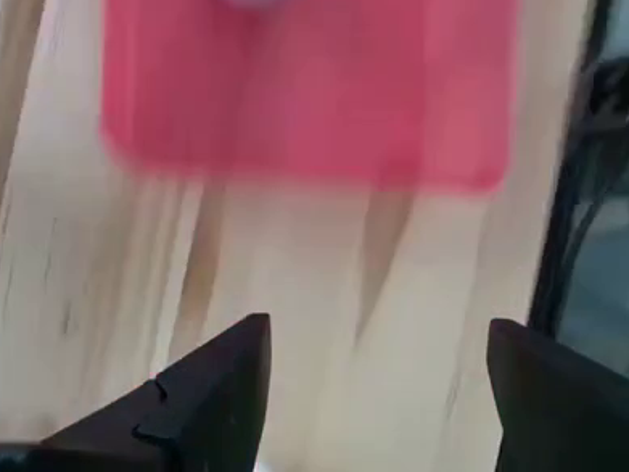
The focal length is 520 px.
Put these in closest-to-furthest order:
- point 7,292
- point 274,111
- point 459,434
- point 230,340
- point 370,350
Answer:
1. point 230,340
2. point 7,292
3. point 274,111
4. point 370,350
5. point 459,434

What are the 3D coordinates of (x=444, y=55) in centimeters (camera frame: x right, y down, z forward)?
(8.0, -11.0, 31.8)

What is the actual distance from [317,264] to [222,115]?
0.10 meters

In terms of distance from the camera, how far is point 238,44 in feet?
0.93

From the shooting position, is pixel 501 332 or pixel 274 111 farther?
pixel 274 111

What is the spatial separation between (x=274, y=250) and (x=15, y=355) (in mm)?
137

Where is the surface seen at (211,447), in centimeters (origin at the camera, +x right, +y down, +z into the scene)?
(-1.4, 2.8, 6.9)

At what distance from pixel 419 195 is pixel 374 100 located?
64mm

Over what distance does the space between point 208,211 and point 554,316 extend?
25.9cm

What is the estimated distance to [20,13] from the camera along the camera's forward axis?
25.0cm

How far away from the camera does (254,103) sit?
287mm

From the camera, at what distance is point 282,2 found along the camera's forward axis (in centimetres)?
29.0

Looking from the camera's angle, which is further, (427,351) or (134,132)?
(427,351)

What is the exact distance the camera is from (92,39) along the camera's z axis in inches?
10.26

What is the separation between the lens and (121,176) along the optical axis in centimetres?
26.8

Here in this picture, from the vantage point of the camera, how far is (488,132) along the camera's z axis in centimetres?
30.2

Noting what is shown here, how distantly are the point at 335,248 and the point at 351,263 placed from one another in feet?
0.04

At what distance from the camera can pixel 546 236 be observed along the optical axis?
1.196 feet

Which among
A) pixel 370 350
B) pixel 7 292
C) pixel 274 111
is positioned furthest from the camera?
pixel 370 350

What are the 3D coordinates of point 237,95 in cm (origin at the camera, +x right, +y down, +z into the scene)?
(-4.1, -7.5, 28.4)

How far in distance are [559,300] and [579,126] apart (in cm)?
12.4

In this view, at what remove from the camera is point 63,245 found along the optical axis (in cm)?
26.0

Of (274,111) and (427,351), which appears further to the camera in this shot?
(427,351)
